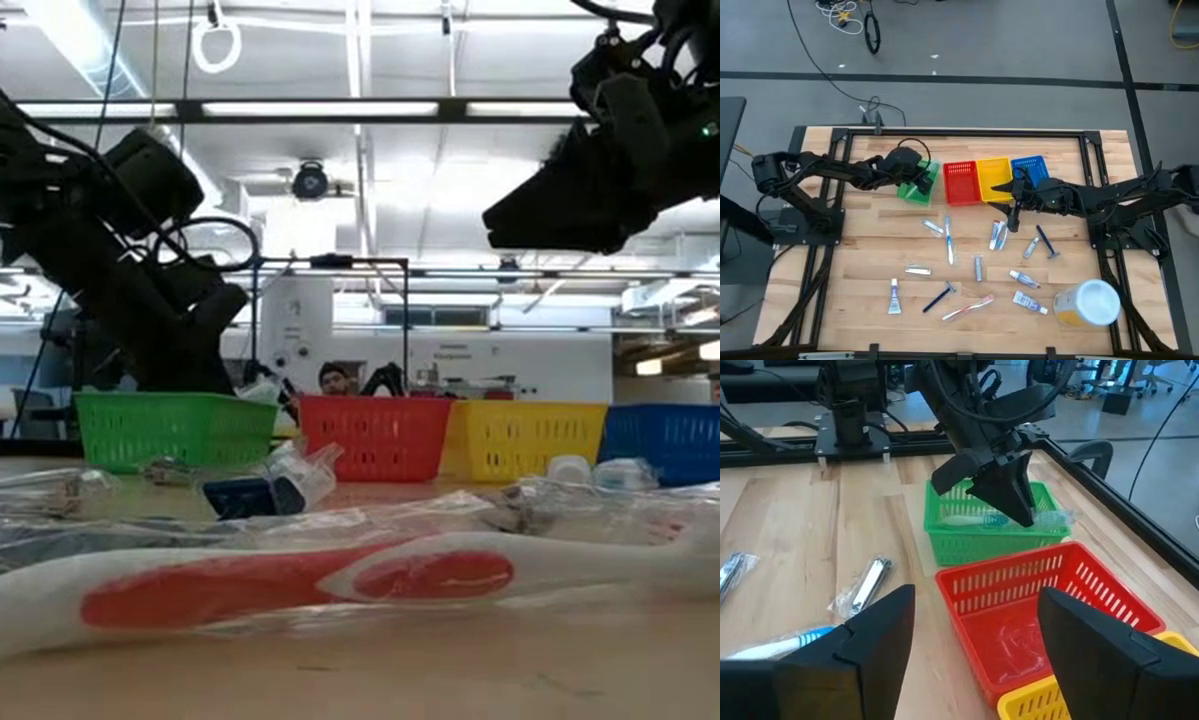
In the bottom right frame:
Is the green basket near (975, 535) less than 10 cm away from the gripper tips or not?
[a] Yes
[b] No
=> [b]
